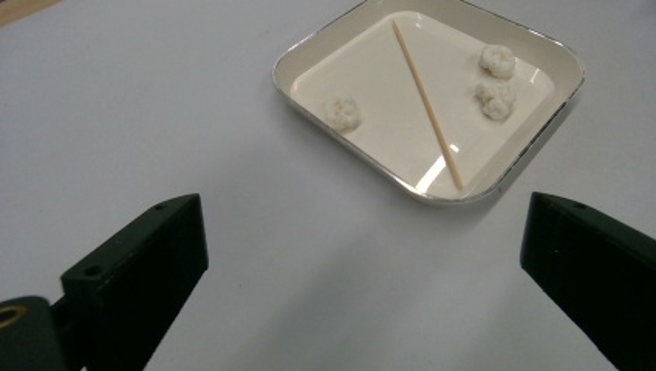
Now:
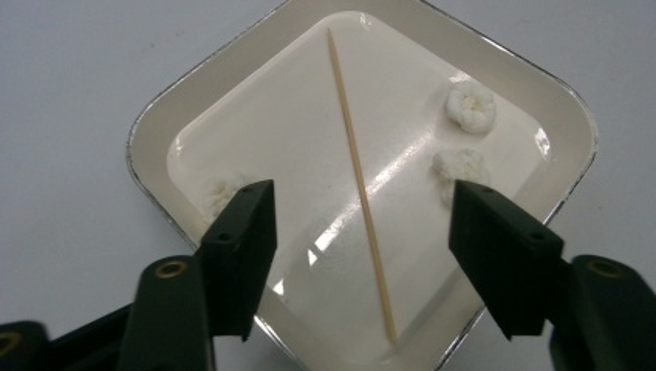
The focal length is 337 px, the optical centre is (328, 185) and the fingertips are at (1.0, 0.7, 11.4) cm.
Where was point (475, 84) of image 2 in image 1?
[500, 46]
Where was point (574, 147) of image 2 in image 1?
[570, 79]
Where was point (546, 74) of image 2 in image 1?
[546, 37]
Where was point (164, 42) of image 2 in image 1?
[275, 30]
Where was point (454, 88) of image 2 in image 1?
[486, 48]
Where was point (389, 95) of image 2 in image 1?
[440, 57]
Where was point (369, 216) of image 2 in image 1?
[435, 121]
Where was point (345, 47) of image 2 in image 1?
[406, 31]
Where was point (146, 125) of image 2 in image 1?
[282, 66]
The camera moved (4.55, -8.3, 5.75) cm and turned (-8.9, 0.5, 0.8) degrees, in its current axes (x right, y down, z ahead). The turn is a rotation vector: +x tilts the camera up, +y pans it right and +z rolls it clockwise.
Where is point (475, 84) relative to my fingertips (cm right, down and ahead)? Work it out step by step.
Same point in image 1: (500, 46)
Lens distortion: small
With the camera's turn undone = (500, 46) rotated by (8.9, -0.5, -0.8) degrees = (508, -22)
Parallax in y = -22 - 84 = -106 px
Pixels from centre = -22 - 185 = -207 px
Depth = (focal length · move down - pixels from centre · move ahead) / parallax = (337 · (-8.3) - (-207) · 5.75) / (-106) = (-2797.1 - (-1190.25)) / (-106) = -1606.85 / (-106) = 15.2 cm
Right of the camera = (x - centre x) · depth / focal length = (475 - 328) · 15.2 / 337 = 6.6 cm
Down from the camera = (y - centre y) · depth / focal length = (84 - 185) · 15.2 / 337 = -4.6 cm
From the fingertips = (right, down, depth) - fingertips = (6.6, -4.6, 15.2) - (1.0, 0.7, 11.4) = (5.6, -5.3, 3.8) cm
If I closed now, would that point be between the fingertips? no
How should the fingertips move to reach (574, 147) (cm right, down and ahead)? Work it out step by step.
Same point in image 1: (570, 79)
Lens distortion: small
With the camera's turn undone = (570, 79) rotated by (8.9, -0.5, -0.8) degrees = (579, 15)
Parallax in y = 15 - 147 = -132 px
Pixels from centre = 15 - 185 = -170 px
Depth = (focal length · move down - pixels from centre · move ahead) / parallax = (337 · (-8.3) - (-170) · 5.75) / (-132) = (-2797.1 - (-977.5)) / (-132) = -1819.6 / (-132) = 13.8 cm
Right of the camera = (x - centre x) · depth / focal length = (574 - 328) · 13.8 / 337 = 10.1 cm
Down from the camera = (y - centre y) · depth / focal length = (147 - 185) · 13.8 / 337 = -1.6 cm
From the fingertips = (right, down, depth) - fingertips = (10.1, -1.6, 13.8) - (1.0, 0.7, 11.4) = (9.1, -2.3, 2.4) cm
If I closed now, would that point be between the fingertips? no
